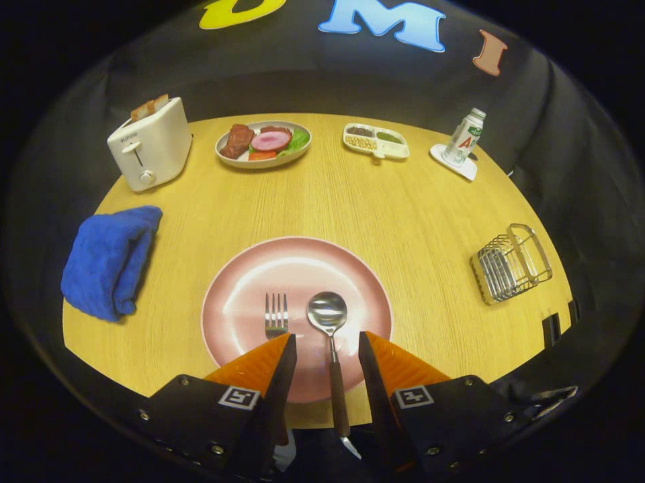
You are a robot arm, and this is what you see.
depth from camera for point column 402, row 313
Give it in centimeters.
25 centimeters
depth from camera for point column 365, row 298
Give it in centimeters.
25 centimeters
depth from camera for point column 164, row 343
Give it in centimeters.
19 centimeters
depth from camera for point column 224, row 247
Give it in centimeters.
29 centimeters
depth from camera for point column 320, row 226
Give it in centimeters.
32 centimeters
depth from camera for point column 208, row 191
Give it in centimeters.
35 centimeters
